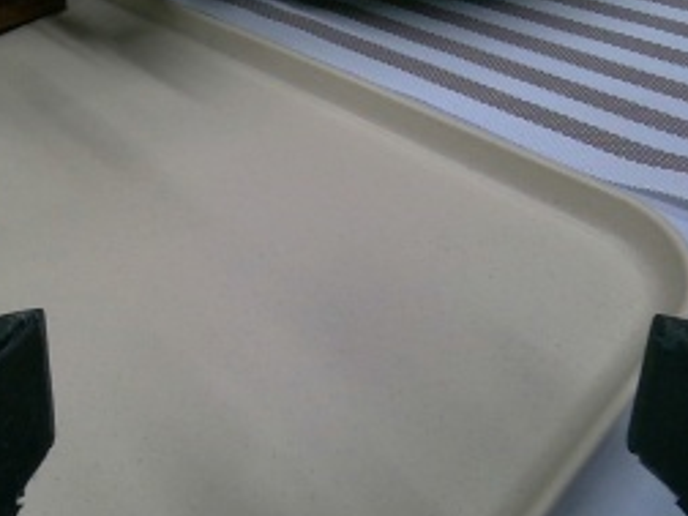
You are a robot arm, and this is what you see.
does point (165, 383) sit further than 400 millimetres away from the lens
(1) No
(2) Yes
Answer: (1) No
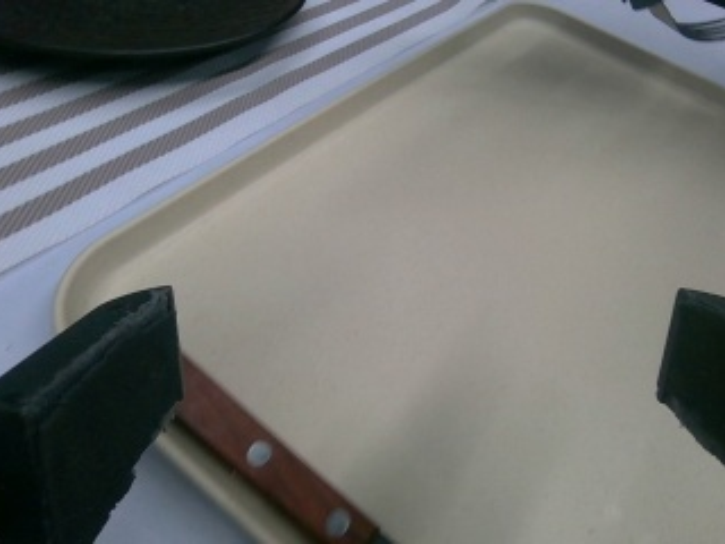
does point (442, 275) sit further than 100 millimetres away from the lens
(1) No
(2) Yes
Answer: (2) Yes
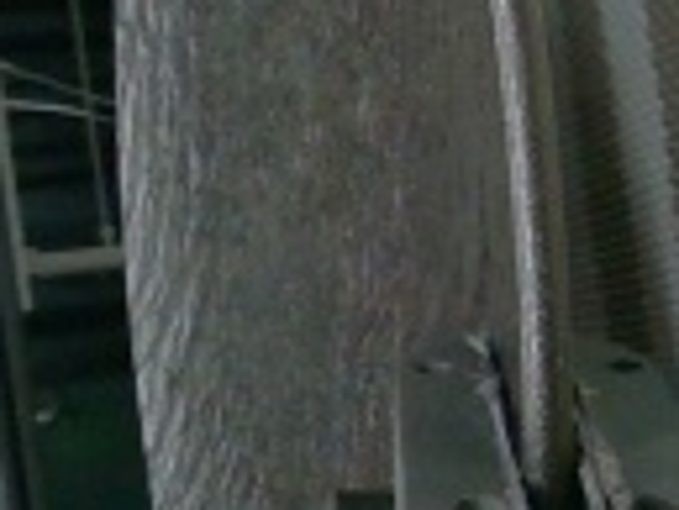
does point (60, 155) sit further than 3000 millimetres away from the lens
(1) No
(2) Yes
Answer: (1) No
